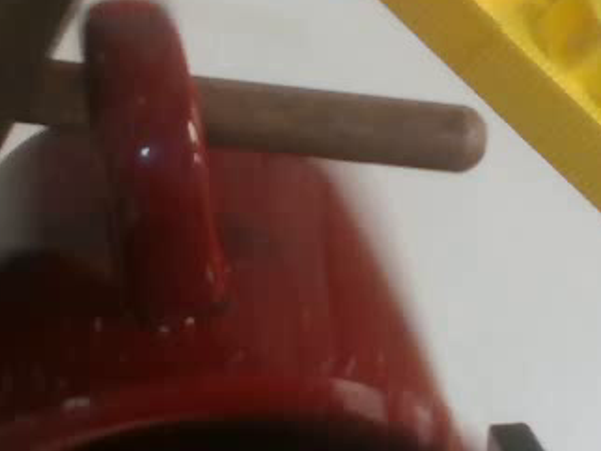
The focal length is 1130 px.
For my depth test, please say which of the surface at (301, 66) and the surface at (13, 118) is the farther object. The surface at (301, 66)
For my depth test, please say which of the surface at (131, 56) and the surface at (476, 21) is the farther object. The surface at (476, 21)
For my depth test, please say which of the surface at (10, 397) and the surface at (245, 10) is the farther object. The surface at (245, 10)
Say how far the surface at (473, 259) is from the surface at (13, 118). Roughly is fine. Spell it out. Thirty centimetres
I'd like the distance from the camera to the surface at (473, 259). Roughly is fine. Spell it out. Forty-three centimetres
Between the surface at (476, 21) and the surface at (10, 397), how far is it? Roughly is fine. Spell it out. Sixty-nine centimetres
